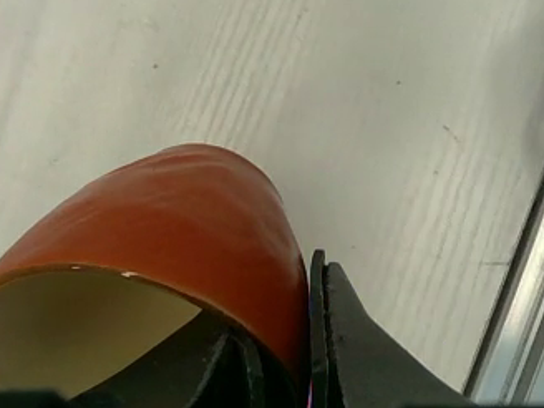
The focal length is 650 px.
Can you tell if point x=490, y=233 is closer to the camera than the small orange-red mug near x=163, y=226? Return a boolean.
False
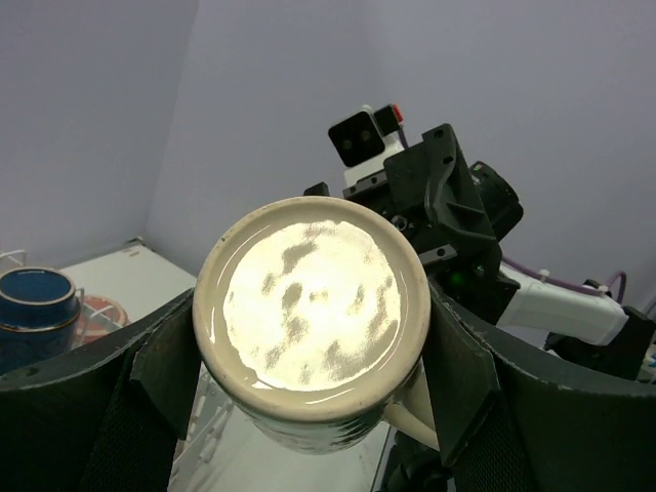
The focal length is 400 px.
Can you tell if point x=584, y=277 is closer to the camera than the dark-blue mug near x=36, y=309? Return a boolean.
False
